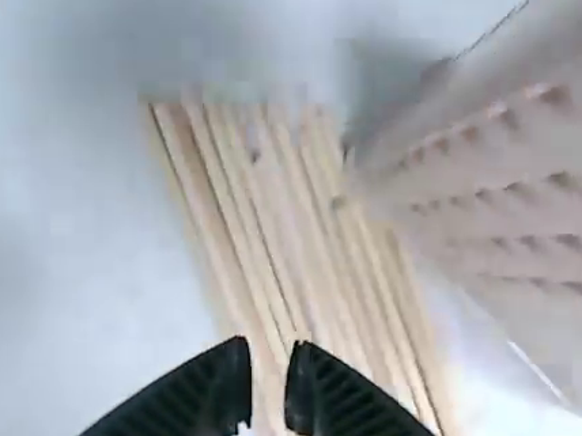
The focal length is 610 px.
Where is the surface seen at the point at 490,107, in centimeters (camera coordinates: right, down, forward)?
(4.0, -2.2, 12.6)

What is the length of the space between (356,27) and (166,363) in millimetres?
145

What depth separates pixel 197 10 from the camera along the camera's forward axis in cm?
23.1

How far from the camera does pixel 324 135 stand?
9.14 inches

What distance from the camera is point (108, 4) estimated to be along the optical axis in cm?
22.8

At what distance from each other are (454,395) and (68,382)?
14.6cm

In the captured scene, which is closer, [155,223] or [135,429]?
[135,429]

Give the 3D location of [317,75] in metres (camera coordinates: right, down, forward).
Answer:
(0.010, -0.053, 0.234)

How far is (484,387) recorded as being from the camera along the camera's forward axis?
0.776 ft

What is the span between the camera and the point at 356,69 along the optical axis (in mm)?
235

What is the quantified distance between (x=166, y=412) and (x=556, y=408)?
0.187 metres

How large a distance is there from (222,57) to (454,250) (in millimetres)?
110

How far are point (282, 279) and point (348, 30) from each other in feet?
0.317

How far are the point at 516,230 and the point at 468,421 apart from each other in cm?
11.0

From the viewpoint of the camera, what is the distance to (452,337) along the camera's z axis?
0.235 meters

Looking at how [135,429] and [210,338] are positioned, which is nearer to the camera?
[135,429]

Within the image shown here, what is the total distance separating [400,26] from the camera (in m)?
0.237

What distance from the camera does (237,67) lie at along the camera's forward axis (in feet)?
0.759

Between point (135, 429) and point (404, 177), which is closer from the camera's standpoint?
point (135, 429)

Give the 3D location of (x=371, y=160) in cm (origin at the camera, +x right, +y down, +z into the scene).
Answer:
(2.7, -1.9, 20.9)

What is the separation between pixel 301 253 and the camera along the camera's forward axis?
9.08 inches
